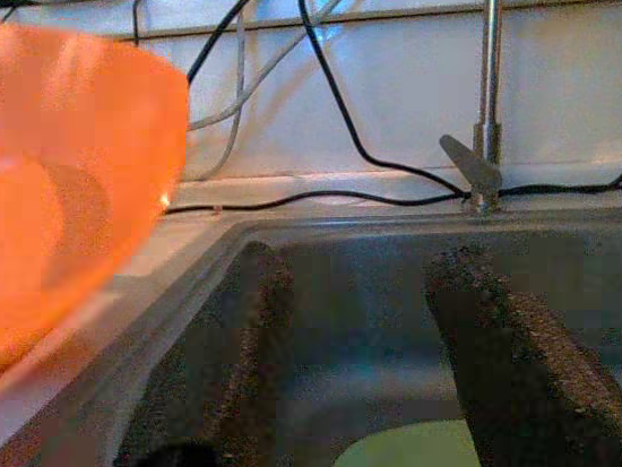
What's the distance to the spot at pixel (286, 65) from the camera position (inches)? 19.2
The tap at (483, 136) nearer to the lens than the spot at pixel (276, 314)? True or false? False.
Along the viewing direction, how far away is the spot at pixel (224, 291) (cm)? 8.0
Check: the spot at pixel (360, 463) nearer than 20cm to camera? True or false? False.
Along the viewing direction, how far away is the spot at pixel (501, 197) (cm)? 49.2
